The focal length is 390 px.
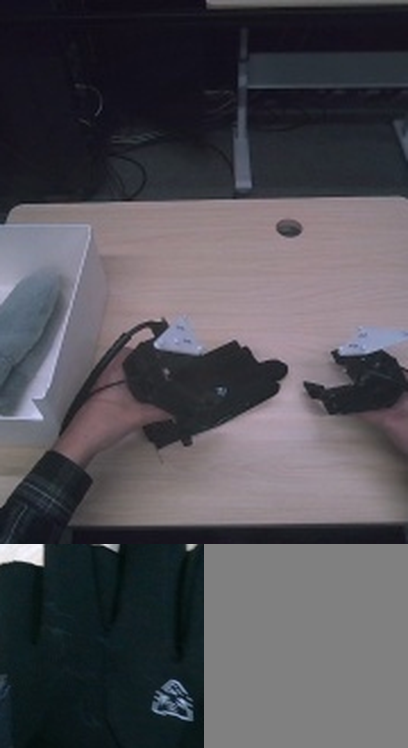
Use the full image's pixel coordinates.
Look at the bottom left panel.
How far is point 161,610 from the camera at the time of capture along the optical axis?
16.5 centimetres

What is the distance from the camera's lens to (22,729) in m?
0.127

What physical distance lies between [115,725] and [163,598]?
0.065 metres

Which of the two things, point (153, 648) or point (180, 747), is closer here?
point (180, 747)

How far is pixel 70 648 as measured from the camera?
15.3cm

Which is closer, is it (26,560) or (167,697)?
(167,697)

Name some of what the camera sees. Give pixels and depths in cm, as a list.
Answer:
- glove (125, 721): 13.1 cm

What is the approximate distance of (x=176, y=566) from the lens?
0.180 meters

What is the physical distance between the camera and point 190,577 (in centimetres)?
17.5

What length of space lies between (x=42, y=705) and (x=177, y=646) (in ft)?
0.199

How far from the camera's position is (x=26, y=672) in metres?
0.145

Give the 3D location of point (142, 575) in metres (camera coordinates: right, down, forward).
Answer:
(0.018, -0.031, 0.175)

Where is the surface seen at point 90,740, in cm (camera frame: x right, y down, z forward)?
(-0.4, 3.1, 12.5)

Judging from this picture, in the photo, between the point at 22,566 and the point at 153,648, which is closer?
the point at 153,648

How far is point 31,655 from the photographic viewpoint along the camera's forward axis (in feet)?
0.495

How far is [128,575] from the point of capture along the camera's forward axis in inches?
6.98

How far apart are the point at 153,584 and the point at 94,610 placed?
0.029 m
